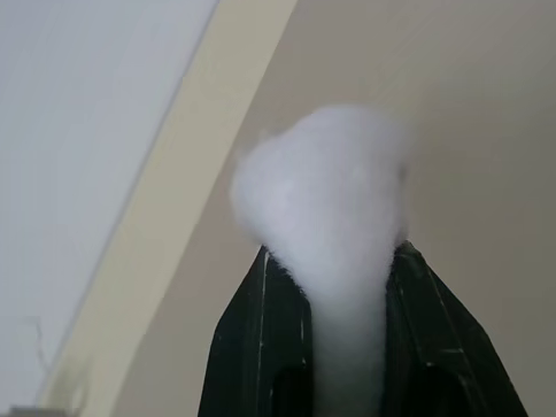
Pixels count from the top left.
Operator: Work out how far the spot at pixel x=273, y=169 is from the camera's viewpoint.
Options: 4.0 centimeters | 7.9 centimeters | 15.5 centimeters | 30.5 centimeters
Robot: 7.9 centimeters
Operator: Let me know the depth of the spot at pixel x=455, y=311.
Options: 12.0 centimeters | 6.4 centimeters
Robot: 6.4 centimeters
Operator: Estimate the distance from the camera to the white fluffy tuft near x=323, y=194.
Options: 7.2 centimeters | 11.4 centimeters
Robot: 7.2 centimeters
Operator: Quick one: depth of the spot at pixel x=441, y=372?
Options: 5.9 centimeters | 3.5 centimeters
Robot: 5.9 centimeters
Operator: What's the camera's distance to the spot at pixel x=399, y=244?
Options: 14.9 centimeters | 7.3 centimeters | 5.2 centimeters | 10.5 centimeters
Robot: 7.3 centimeters
Operator: More than 5 centimeters between the camera and the spot at pixel x=372, y=217?
Options: Yes | No
Robot: Yes
Operator: How much distance lies between the spot at pixel x=455, y=311 and the white fluffy tuft near x=323, y=194, point to point? I need it in centimeters.
Robot: 2.7 centimeters
Operator: what depth is the spot at pixel x=362, y=240 at
Options: 6.9 centimeters | 14.8 centimeters
Robot: 6.9 centimeters
